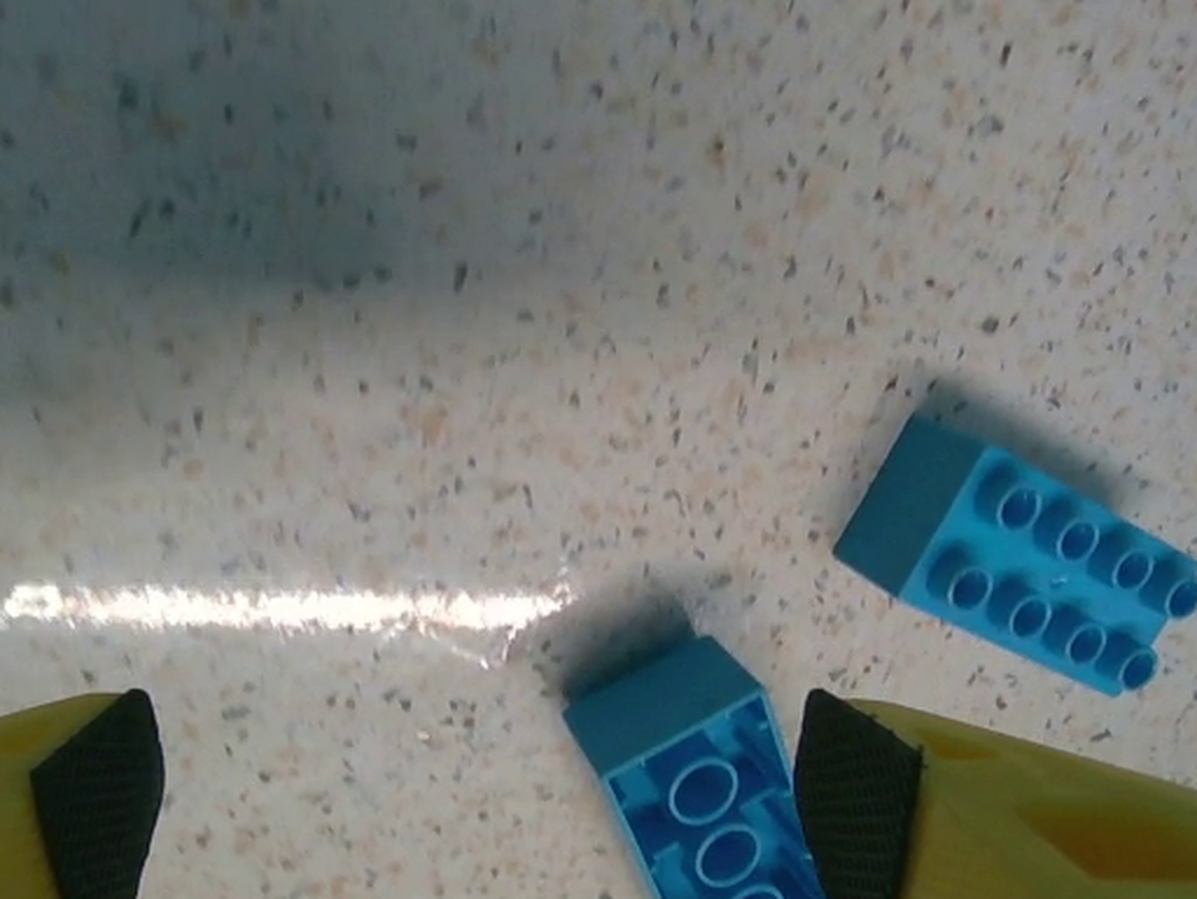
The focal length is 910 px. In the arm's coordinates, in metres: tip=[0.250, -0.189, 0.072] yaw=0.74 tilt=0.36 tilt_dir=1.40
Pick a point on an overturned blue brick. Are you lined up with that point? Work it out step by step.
Overturned blue brick: at (701, 809)
Spot straight below the gripper: (374, 526)
Error right in the picture ≈ 0.052 m
Error up in the picture ≈ -0.050 m
Picture right, in the arm's axes = (cos(yaw), sin(yaw)) = (cos(0.74), sin(0.74)) = (0.738, 0.674)
Picture up, in the arm's axes = (-sin(yaw), cos(yaw)) = (-0.674, 0.738)
Move = error right * picture right + error up * picture up = 0.052 * (0.738, 0.674) + (-0.050) * (-0.674, 0.738) = (0.072, -0.002) m
New position = tip + move = (0.250, -0.189) + (0.072, -0.002) = (0.322, -0.191) m
Distance to move = sqrt(0.072^2 + (-0.002)^2) = 0.072 m
Lined up (within 0.02 m)? 0.072 >= 0.02, so no
